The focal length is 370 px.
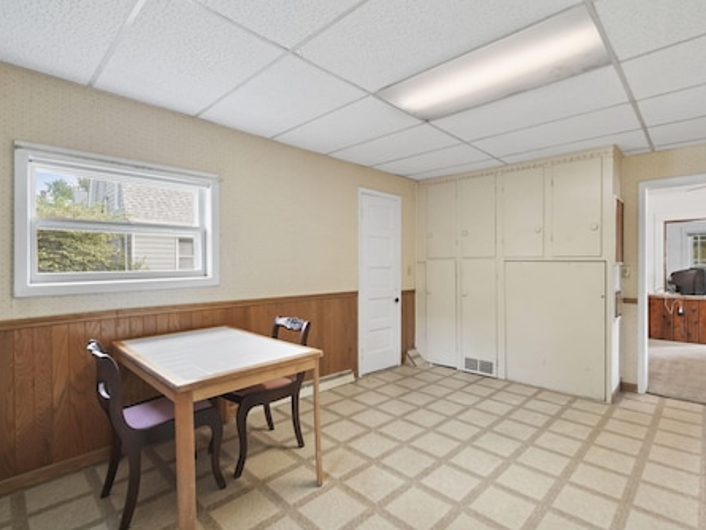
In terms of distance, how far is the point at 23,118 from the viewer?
2372 millimetres

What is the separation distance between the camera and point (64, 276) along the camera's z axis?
258 centimetres

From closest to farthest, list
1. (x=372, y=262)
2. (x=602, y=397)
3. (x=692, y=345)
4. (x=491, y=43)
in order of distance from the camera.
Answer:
(x=491, y=43) → (x=602, y=397) → (x=372, y=262) → (x=692, y=345)

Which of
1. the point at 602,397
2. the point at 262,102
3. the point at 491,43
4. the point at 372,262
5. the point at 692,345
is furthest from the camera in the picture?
the point at 692,345

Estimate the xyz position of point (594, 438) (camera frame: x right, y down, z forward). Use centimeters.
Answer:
(186, 133, 268)

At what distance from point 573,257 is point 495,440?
6.61 ft

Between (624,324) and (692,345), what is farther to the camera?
(692,345)

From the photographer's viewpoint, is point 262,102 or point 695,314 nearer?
point 262,102

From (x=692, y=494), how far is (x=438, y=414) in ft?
5.61

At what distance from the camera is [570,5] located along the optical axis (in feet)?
4.97

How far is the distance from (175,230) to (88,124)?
869 millimetres

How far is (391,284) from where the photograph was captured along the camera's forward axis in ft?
15.5

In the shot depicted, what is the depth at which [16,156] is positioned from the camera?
235 cm

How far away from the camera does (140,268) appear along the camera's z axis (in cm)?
291

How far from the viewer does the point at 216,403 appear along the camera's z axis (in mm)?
2605

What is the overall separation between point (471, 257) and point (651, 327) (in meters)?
4.59

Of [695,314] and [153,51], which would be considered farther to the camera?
[695,314]

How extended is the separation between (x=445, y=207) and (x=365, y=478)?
3.36m

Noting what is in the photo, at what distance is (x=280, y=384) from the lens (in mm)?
2574

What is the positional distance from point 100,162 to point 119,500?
6.92 feet

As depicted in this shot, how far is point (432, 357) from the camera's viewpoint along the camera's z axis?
4851 millimetres

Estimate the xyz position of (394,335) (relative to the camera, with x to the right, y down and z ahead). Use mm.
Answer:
(566, 910, 4725)

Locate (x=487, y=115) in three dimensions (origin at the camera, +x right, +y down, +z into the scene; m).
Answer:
(1.04, -1.14, 2.71)
